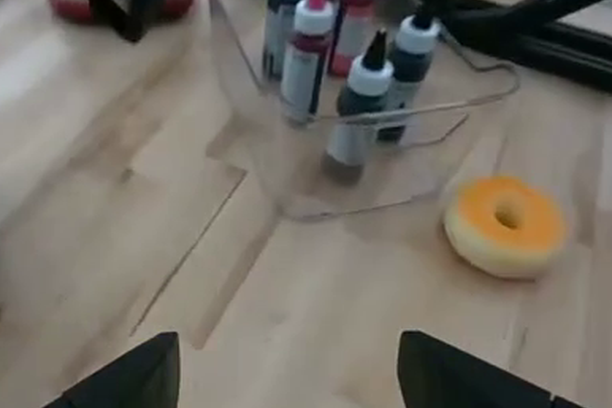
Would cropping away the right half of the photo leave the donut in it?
no
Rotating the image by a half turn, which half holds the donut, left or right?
left
